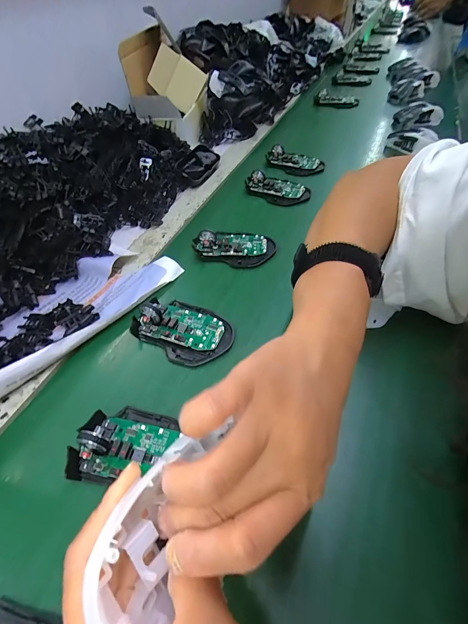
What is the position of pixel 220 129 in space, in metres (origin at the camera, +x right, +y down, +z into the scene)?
(-0.031, -0.421, 0.684)

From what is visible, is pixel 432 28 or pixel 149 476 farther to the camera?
pixel 432 28

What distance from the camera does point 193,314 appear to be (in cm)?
34.8

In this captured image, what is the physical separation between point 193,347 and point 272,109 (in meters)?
0.717

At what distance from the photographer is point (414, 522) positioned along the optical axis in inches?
8.09

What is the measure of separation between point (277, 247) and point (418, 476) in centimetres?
30.7

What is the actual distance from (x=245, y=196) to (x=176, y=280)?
239mm

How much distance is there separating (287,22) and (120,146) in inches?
46.68

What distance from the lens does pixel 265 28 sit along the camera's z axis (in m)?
0.918

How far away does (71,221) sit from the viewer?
444 millimetres

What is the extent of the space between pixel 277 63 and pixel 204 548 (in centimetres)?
114.4

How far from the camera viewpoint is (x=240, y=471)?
4.86 inches

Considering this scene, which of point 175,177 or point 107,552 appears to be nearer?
point 107,552

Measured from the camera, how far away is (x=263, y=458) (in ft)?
0.419

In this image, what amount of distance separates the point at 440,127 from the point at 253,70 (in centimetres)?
50.3

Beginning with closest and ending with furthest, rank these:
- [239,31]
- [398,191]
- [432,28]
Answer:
1. [398,191]
2. [239,31]
3. [432,28]

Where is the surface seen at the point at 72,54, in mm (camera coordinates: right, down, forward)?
(-577, -919, 1064)

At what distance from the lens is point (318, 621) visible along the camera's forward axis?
7.77 inches

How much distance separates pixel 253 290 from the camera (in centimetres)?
38.3

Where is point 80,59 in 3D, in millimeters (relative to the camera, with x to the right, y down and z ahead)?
(-553, -909, 1072)

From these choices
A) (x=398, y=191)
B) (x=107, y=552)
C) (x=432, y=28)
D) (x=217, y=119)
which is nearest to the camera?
(x=107, y=552)

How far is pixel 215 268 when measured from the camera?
408mm

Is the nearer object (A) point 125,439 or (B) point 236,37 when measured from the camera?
(A) point 125,439
